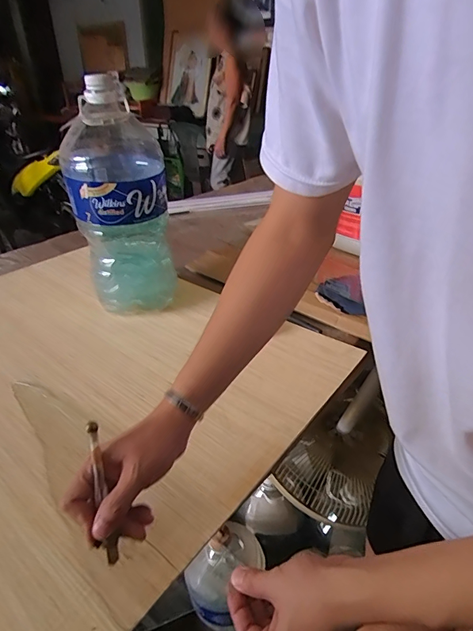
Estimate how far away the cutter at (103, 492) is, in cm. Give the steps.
Edge pixels: (89, 420), (114, 564)
Real size across the line of sight ≈ 13.3 cm
Size in the image = √((114 − 89)² + (564 − 420)²) = 146 px
Focal length ≈ 400 px
Distance from the camera = focal length × real size ÷ size in the image = 400 × 13.3 ÷ 146 = 36.4 cm
